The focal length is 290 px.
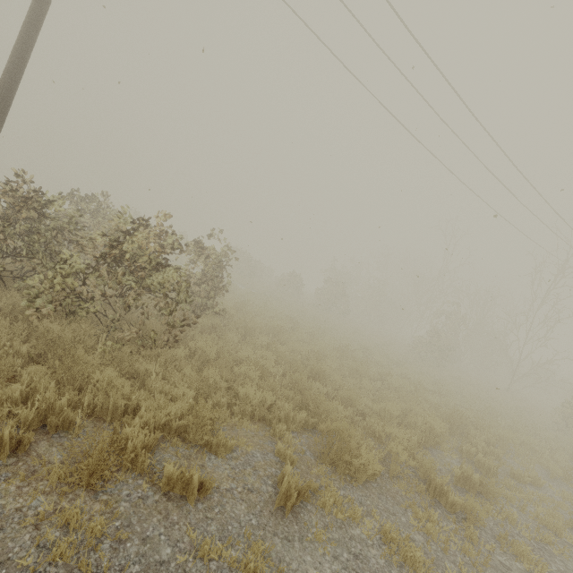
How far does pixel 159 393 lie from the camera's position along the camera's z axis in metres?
4.87

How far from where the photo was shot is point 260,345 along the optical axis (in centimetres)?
966

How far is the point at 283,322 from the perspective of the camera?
13.3m

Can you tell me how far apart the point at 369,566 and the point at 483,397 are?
16225mm

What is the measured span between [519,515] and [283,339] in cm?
763

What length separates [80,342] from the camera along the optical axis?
4.82 meters

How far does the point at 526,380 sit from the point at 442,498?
34603mm

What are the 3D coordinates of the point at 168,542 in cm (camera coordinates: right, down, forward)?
(-112, 242, 272)

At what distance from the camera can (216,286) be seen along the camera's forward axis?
9.67m

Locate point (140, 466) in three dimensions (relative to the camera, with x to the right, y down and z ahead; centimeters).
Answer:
(-165, 203, 323)

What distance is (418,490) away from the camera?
199 inches

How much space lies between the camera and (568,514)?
21.0ft

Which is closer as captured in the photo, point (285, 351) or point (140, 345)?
point (140, 345)

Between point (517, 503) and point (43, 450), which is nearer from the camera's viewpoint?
point (43, 450)

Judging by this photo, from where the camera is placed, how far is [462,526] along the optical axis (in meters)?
4.51

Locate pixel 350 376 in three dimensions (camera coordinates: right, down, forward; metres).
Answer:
(2.27, 3.19, 10.16)

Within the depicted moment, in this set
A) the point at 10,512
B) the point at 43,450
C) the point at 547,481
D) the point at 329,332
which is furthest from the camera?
the point at 329,332

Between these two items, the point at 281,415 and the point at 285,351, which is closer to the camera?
the point at 281,415

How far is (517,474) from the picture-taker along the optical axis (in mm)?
7141

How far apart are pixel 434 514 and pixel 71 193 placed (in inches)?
500

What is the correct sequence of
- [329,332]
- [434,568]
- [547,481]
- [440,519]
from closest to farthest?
1. [434,568]
2. [440,519]
3. [547,481]
4. [329,332]

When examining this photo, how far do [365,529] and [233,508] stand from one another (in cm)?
183
